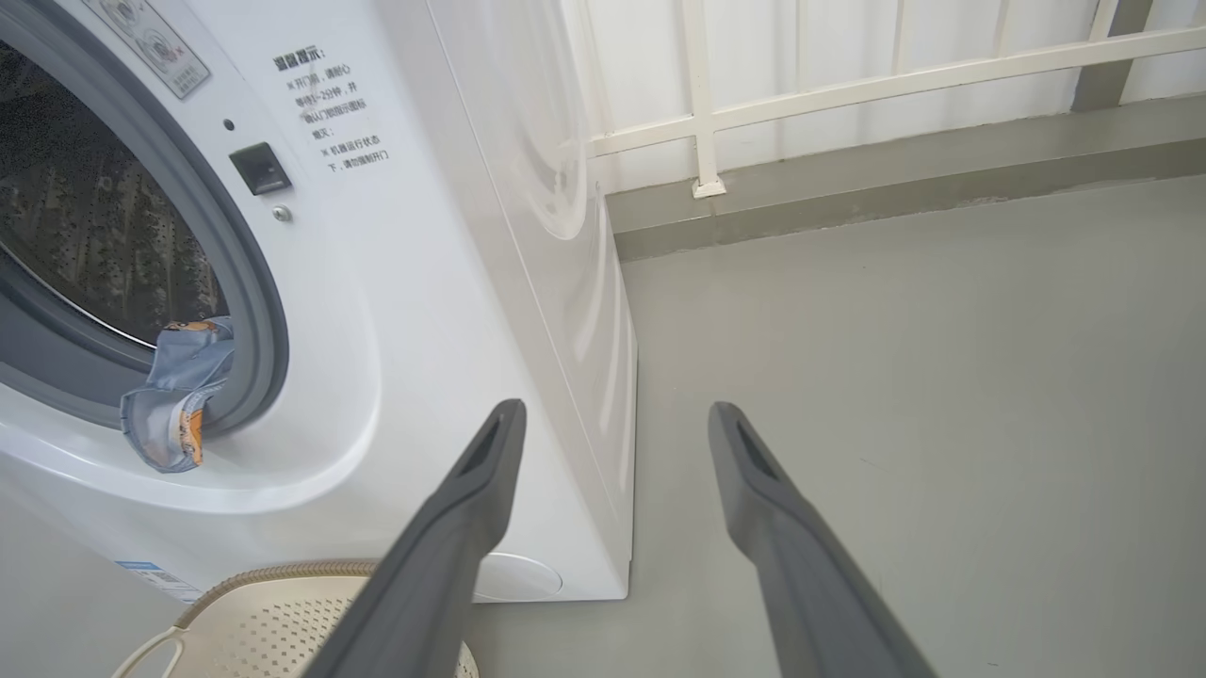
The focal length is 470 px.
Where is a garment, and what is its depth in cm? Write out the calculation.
Position in the image: (194, 345)
Edges: (151, 465), (195, 322)
Size in the image = sqrt((195 - 151)^2 + (465 - 322)^2) = 150 px
True size ≈ 11.2 cm
Distance from the camera = focal length * true size / size in the image = 470 * 11.2 / 150 = 35.1 cm
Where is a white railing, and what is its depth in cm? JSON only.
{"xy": [1103, 48], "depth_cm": 78.9}
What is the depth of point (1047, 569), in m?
0.393
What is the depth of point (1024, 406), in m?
0.524
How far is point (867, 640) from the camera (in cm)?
5.7
